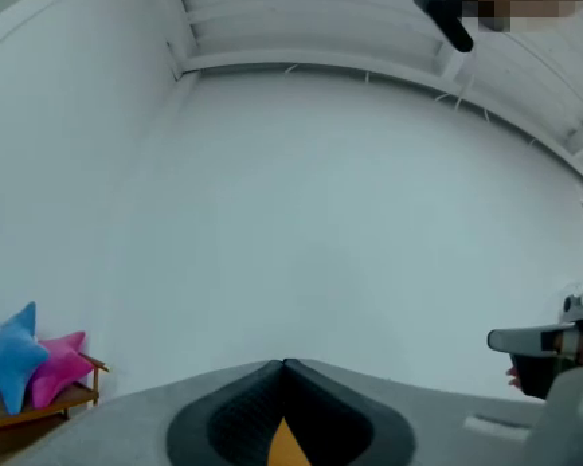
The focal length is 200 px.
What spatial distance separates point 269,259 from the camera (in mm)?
802

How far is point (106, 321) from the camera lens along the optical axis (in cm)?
68.1

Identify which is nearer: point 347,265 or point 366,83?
point 347,265

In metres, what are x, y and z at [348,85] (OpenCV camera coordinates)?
(0.402, -1.059, 1.292)

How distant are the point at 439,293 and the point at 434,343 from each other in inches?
8.45

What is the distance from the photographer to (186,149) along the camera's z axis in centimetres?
105.0

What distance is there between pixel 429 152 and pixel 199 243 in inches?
52.30

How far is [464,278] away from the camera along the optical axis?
2.520 ft

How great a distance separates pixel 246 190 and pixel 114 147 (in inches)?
29.10

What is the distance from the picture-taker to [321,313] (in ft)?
2.360

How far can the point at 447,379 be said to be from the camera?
23.44 inches

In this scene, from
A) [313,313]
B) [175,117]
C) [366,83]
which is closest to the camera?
[313,313]

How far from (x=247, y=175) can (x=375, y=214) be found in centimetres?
62.0

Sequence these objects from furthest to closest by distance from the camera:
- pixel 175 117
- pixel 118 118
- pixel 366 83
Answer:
pixel 366 83 → pixel 175 117 → pixel 118 118

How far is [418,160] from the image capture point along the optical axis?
102.2 centimetres

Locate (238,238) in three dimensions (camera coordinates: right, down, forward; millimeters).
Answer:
(-223, 20, 838)

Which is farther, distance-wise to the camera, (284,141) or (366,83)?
(366,83)

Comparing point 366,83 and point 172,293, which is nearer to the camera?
point 172,293

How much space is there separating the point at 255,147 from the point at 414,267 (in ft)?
3.147

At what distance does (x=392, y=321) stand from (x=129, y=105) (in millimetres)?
1677

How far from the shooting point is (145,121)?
101.9cm

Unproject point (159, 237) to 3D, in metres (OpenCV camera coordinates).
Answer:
(-0.613, 0.003, 0.844)

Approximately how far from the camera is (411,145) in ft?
3.492
